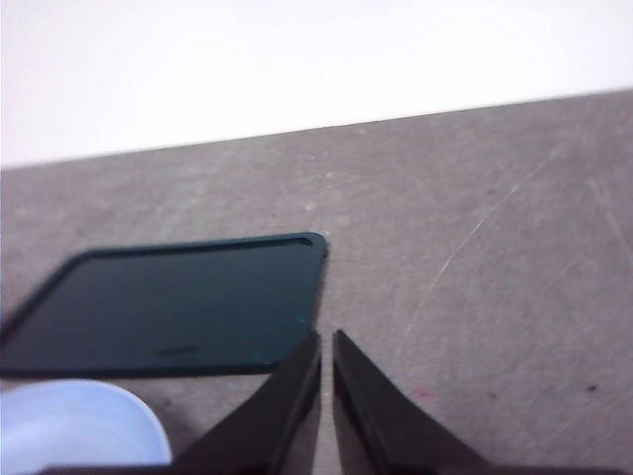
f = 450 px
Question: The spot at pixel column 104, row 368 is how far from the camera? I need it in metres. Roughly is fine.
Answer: 0.31 m

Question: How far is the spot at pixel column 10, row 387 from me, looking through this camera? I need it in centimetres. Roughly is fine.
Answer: 32 cm

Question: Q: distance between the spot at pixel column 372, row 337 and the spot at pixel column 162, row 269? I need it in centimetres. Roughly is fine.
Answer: 21 cm

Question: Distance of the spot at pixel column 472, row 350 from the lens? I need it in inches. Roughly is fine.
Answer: 11 in

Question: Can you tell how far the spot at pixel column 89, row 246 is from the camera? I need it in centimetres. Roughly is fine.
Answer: 48 cm

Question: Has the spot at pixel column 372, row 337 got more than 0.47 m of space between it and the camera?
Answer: No

